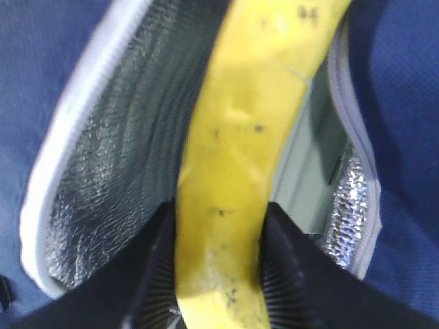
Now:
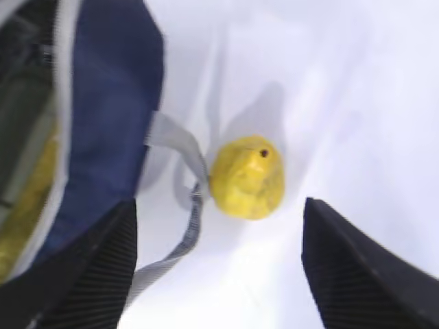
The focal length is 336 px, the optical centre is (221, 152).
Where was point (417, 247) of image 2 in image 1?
out of view
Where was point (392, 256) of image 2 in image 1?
on the gripper
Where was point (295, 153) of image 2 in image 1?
out of view
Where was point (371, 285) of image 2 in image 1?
on the gripper
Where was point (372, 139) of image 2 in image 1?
out of view
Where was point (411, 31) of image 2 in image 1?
out of view
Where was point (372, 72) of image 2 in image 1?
out of view
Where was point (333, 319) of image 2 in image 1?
on the gripper
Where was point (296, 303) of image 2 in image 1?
out of view
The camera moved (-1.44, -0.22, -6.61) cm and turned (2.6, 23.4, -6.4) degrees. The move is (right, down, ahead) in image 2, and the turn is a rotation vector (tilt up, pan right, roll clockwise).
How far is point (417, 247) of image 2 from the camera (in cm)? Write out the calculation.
Same point in image 1: out of view, so can't triangulate
Estimated depth ≈ 27.2 cm
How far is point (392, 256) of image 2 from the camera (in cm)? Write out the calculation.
Same point in image 1: it moves with the camera, so can't triangulate
Estimated depth ≈ 8.3 cm
